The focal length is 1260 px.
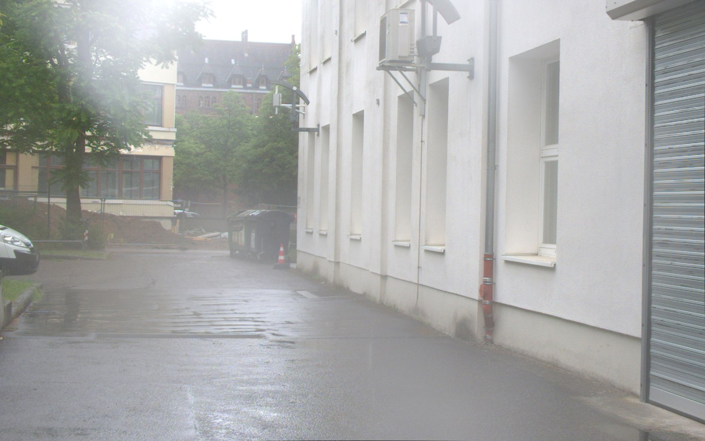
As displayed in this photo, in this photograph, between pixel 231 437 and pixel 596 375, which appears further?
pixel 596 375

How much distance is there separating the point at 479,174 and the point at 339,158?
10076 millimetres

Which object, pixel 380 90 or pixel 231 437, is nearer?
pixel 231 437

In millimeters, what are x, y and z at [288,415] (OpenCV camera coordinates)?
(-480, 1536, 9770)

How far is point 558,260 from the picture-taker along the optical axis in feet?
46.0

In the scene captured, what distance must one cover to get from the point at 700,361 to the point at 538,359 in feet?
13.2

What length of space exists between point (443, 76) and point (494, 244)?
3365mm

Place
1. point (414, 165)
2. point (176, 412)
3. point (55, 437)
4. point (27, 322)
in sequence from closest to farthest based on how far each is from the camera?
point (55, 437), point (176, 412), point (27, 322), point (414, 165)

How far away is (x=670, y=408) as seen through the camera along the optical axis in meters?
10.1

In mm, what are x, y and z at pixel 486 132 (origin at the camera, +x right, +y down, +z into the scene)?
(1641, -1000, 15137)

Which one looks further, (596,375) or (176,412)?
(596,375)

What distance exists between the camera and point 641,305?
10757 millimetres

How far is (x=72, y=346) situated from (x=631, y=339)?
6645 mm

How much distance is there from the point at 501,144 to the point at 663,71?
4434 millimetres

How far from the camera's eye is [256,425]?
9.31 metres

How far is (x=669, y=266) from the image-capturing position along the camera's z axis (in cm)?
1019

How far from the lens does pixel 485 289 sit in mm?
15022

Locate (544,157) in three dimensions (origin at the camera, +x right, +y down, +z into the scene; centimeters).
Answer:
(223, -67, 1444)

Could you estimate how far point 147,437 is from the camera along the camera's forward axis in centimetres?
861

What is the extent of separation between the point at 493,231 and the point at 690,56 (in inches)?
207

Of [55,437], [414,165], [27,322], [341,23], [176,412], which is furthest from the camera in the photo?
[341,23]

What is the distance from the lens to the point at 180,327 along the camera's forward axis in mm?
17067

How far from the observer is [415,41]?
17480mm
